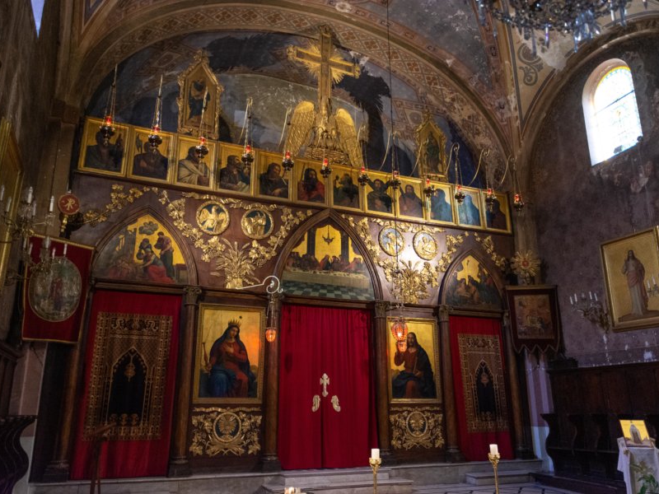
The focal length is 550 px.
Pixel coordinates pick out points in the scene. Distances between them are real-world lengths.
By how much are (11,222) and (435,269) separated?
916 centimetres

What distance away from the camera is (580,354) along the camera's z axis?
38.9 feet

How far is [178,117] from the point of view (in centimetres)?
1197

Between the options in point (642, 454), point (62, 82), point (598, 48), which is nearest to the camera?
point (642, 454)

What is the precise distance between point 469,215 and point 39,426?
10.2m

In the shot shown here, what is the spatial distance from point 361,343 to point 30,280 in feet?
21.2

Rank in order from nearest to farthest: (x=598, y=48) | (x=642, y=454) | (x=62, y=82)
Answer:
1. (x=642, y=454)
2. (x=62, y=82)
3. (x=598, y=48)

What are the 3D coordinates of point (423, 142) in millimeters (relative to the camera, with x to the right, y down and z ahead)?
(2376, -2626, 13799)

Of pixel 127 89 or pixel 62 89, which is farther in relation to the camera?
pixel 127 89

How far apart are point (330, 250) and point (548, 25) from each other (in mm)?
6524

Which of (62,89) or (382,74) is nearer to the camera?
(62,89)

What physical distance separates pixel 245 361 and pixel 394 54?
8313 mm

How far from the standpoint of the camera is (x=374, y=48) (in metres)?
13.5

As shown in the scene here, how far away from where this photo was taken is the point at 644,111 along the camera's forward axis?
11.0 m

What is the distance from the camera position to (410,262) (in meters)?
12.6

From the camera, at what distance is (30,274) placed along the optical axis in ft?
28.0

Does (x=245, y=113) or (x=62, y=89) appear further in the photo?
(x=245, y=113)

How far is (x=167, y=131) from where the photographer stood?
12.2 meters

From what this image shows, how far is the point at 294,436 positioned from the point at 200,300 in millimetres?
3206

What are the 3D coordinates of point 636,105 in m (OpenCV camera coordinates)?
(6.32, -2.91, 11.34)

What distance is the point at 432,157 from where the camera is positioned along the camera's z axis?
13.8 m

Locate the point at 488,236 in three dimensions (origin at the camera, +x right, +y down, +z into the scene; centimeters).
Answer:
(394, -25, 1356)

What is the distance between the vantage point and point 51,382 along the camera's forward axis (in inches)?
363
